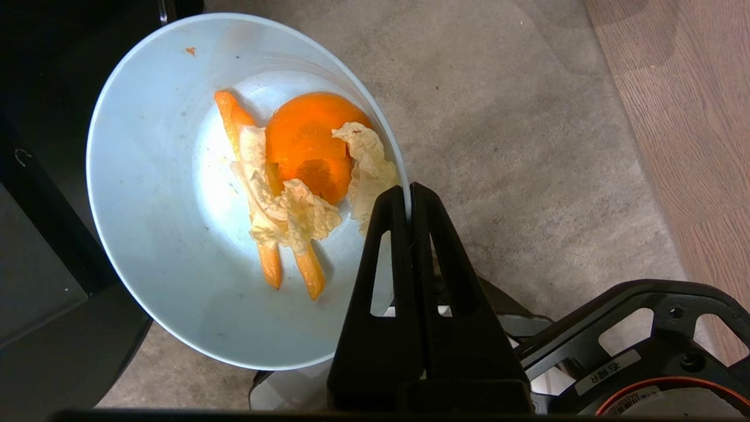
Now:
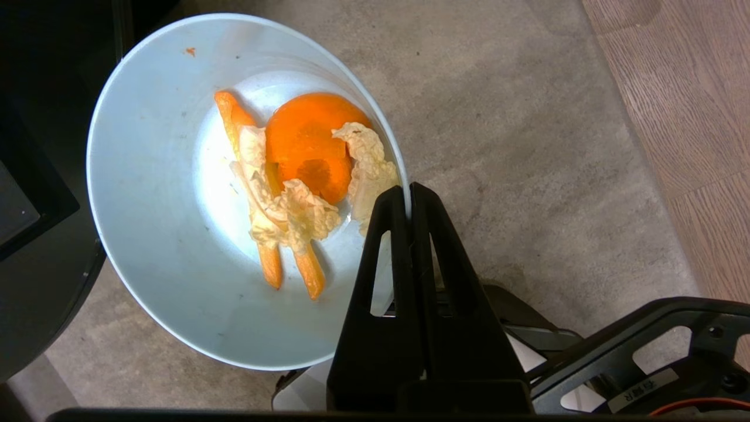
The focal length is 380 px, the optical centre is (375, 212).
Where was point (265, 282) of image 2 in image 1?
moved
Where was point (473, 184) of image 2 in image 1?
[489, 216]
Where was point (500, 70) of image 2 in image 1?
[518, 106]
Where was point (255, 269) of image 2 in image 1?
moved
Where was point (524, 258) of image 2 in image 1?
[537, 287]
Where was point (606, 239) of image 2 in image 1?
[615, 269]
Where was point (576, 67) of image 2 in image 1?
[593, 105]
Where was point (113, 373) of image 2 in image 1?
[117, 401]
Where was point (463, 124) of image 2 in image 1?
[481, 158]
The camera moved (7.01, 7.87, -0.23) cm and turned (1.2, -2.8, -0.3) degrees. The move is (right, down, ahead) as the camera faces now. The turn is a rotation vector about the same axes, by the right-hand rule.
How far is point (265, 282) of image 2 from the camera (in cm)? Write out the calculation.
Match in image 1: it moved, so can't triangulate
Estimated depth ≈ 16.8 cm
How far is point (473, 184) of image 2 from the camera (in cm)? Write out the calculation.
Match in image 1: (489, 216)
Lens distortion: small
Without the rotation = (489, 216) rotated by (-1.2, 2.8, 0.3) degrees = (510, 225)
Shift in y = 225 − 184 = 41 px
Pixels from centre = 225 − 212 = 13 px
Depth = (focal length × move down − pixels from centre × move ahead) ÷ shift = (380 × 7.87 − 13 × (-0.23)) ÷ 41 = (2990.6 − (-2.99)) ÷ 41 = 2993.59 ÷ 41 = 73.0 cm
